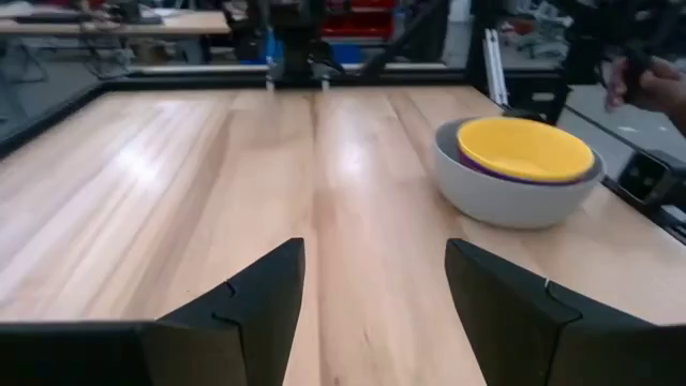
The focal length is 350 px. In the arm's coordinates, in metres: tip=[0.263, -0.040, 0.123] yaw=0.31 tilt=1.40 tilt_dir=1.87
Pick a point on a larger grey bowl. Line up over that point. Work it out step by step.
Larger grey bowl: pixel (510, 204)
Going straight down, the gripper lands: below the image
Error right in the image ≈ 0.135 m
Error up in the image ≈ 0.170 m
Image right, in the arm's axes = (cos(yaw), sin(yaw)) = (cos(0.31), sin(0.31)) = (0.952, 0.305)
Image up, in the arm's axes = (-sin(yaw), cos(yaw)) = (-0.305, 0.952)
Move = error right × image right + error up × image up = 0.135 × (0.952, 0.305) + 0.170 × (-0.305, 0.952) = (0.077, 0.203) m
Target = tip + move = (0.263, -0.040) + (0.077, 0.203) = (0.340, 0.163) m
Length of the move = √(0.077² + 0.203²) = 0.217 m
Lined up before the move (within 0.02 m)? 0.217 ≥ 0.02, so no
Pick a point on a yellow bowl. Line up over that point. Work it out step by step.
Yellow bowl: pixel (518, 146)
Going straight down, the gripper lands: below the image
Error right in the image ≈ 0.173 m
Error up in the image ≈ 0.256 m
Image right, in the arm's axes = (cos(yaw), sin(yaw)) = (cos(0.31), sin(0.31)) = (0.952, 0.305)
Image up, in the arm's axes = (-sin(yaw), cos(yaw)) = (-0.305, 0.952)
Move = error right × image right + error up × image up = 0.173 × (0.952, 0.305) + 0.256 × (-0.305, 0.952) = (0.087, 0.296) m
Target = tip + move = (0.263, -0.040) + (0.087, 0.296) = (0.350, 0.256) m
Length of the move = √(0.087² + 0.296²) = 0.309 m
Lined up before the move (within 0.02 m)? 0.309 ≥ 0.02, so no
